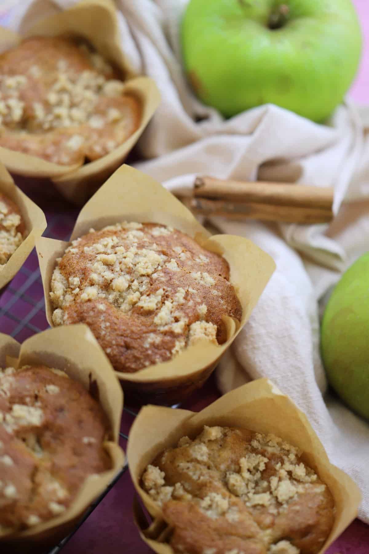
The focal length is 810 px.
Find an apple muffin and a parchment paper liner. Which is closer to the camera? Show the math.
Apple muffin: at (143, 293), depth: about 31.6 cm
Parchment paper liner: at (167, 211), depth: about 35.0 cm
Compare the depths: 31.6 < 35.0
Answer: apple muffin
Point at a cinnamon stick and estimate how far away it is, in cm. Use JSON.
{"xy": [258, 211], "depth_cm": 37.7}
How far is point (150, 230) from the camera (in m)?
0.341
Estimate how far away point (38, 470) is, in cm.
27.3
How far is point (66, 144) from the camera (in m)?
0.371
